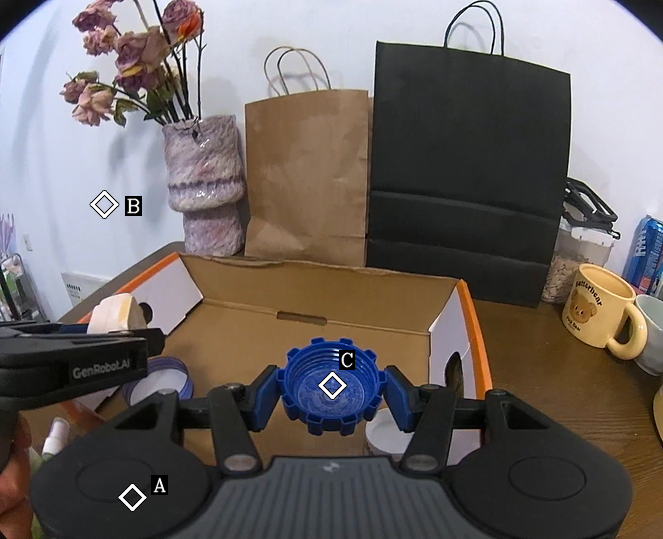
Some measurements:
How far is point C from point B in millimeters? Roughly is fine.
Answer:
About 857 mm.
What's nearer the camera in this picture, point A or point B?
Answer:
Point A.
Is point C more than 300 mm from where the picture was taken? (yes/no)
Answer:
No.
